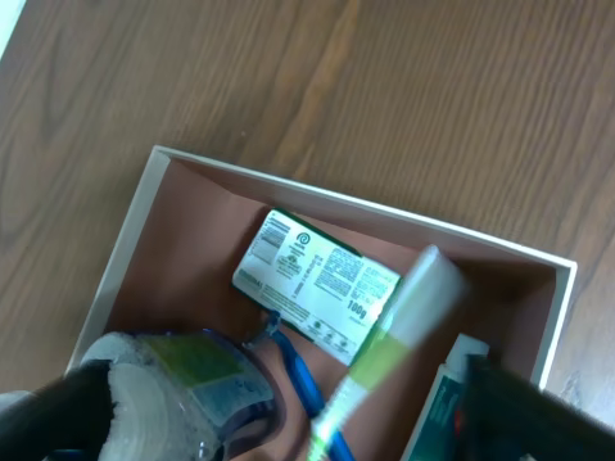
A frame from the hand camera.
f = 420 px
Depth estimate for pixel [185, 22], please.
Approx. 341 mm
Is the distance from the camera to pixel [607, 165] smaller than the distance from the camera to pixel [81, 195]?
Yes
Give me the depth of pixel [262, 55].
Approx. 313 mm
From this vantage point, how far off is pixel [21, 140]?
Approx. 370 mm
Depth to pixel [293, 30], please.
Approx. 310 mm
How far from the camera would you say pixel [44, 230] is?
Approx. 341 mm
